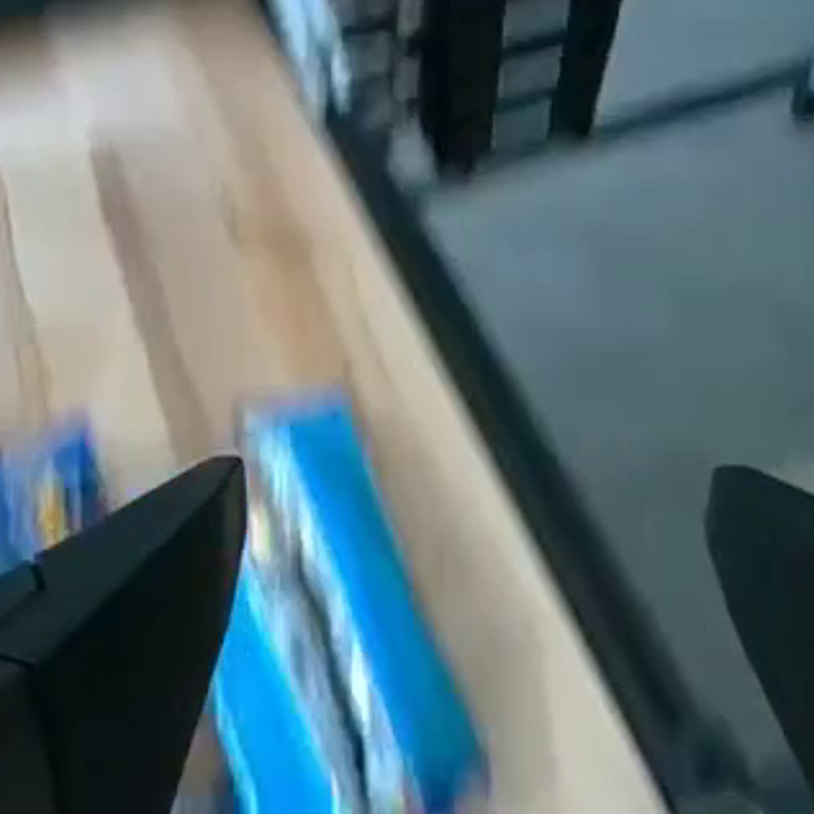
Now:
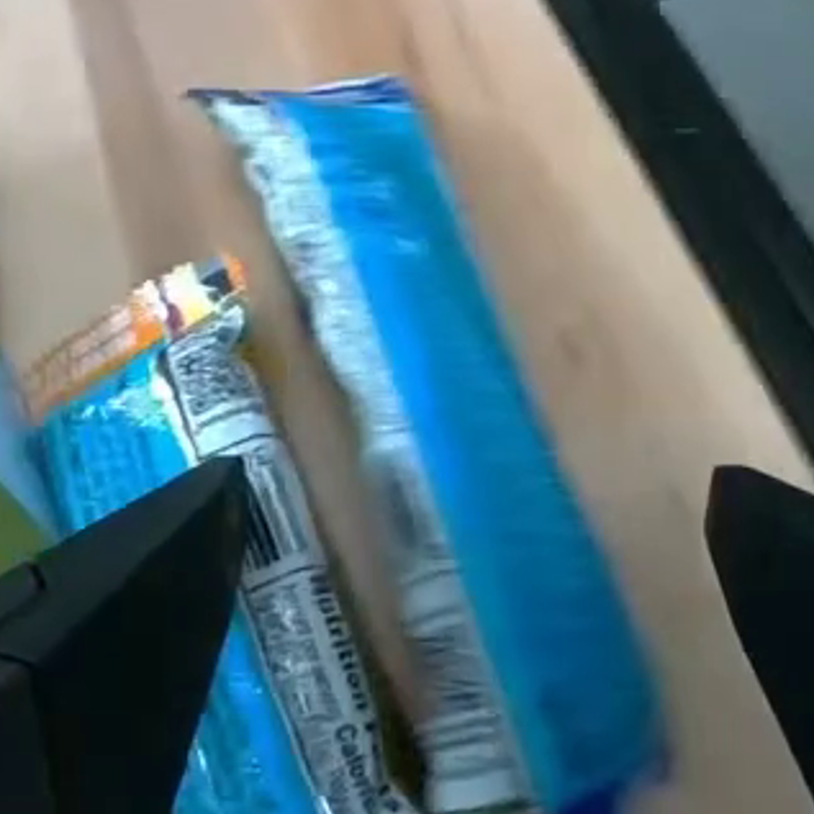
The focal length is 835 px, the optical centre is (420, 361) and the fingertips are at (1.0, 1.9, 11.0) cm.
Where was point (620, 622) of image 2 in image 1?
[457, 698]
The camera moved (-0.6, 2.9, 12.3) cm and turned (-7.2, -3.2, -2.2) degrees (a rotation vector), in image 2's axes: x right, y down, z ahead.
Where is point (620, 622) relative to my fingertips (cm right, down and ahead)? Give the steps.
In image 1: (457, 698)
Lens distortion: small
With the camera's turn undone = (457, 698) rotated by (7.2, 3.2, 2.2) degrees = (491, 584)
Disparity in x = 491 - 620 = -129 px
Pixels from centre = 491 - 420 = 71 px
Depth = (focal length * move right - pixels from centre * move ahead) / disparity = (835 * (-0.6) - 71 * 12.3) / (-129) = (-501 - 873.3) / (-129) = -1374.3 / (-129) = 10.7 cm
Right of the camera = (x - centre x) * depth / focal length = (620 - 420) * 10.7 / 835 = 2.6 cm
Down from the camera = (y - centre y) * depth / focal length = (622 - 361) * 10.7 / 835 = 3.3 cm
Offset = (right, down, depth) - fingertips = (2.6, 3.3, 10.7) - (1.0, 1.9, 11.0) = (1.6, 1.4, -0.3) cm
Between the fingers? maybe
